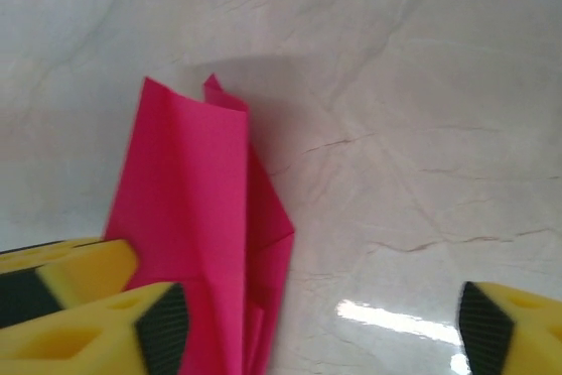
> Determine if the end effector, advanced 0.04 meters along its pointing direction, would still be short of the paper plane at x=191, y=202. (yes/no)
Yes
> lateral delta fingertips to the paper plane at x=191, y=202
Answer in meters.
0.064 to the left
